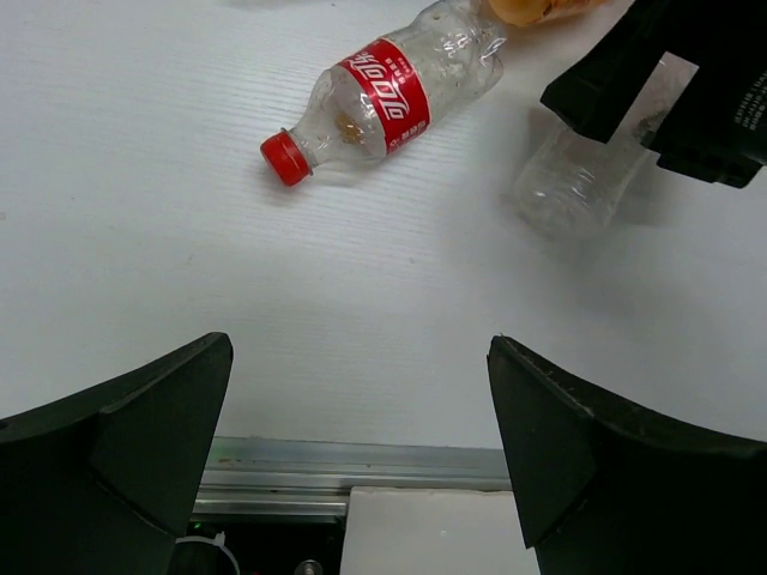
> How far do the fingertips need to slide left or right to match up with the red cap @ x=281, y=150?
left by 4.8 centimetres
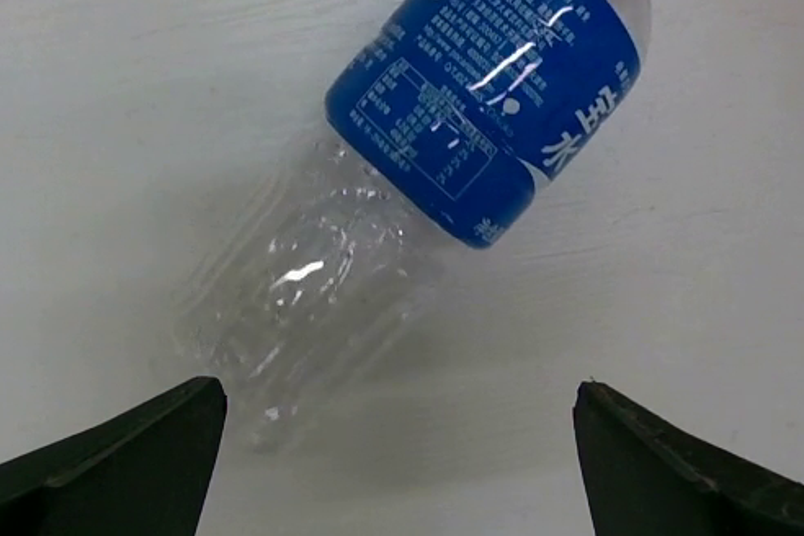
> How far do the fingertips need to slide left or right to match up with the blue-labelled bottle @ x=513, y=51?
right by 2.7 centimetres
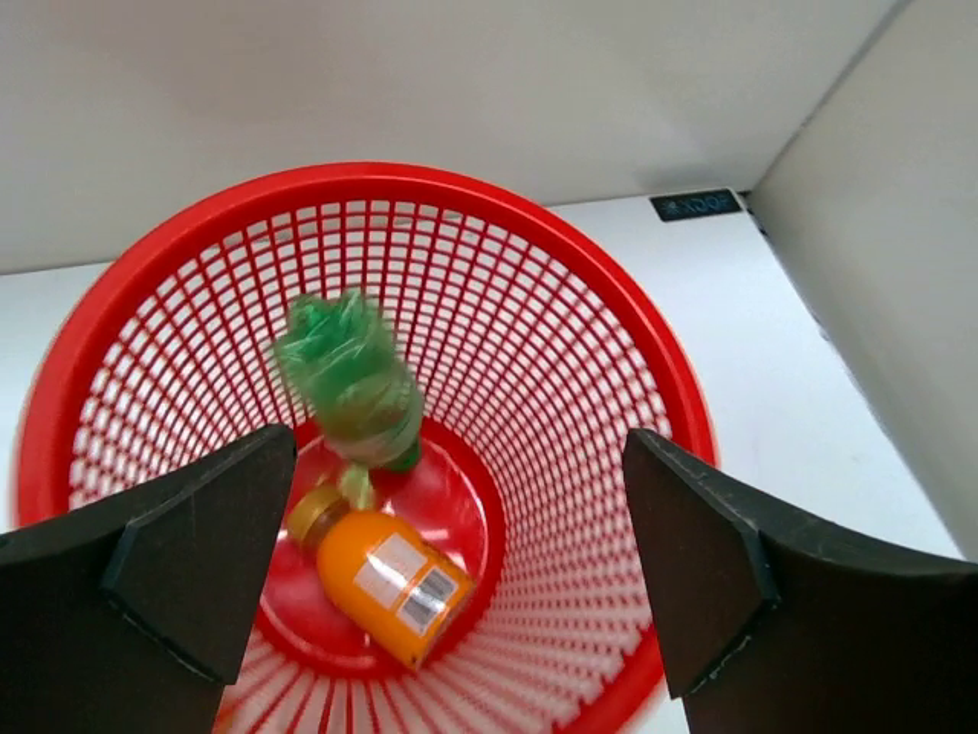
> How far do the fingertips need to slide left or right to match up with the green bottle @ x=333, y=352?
left by 6.8 centimetres
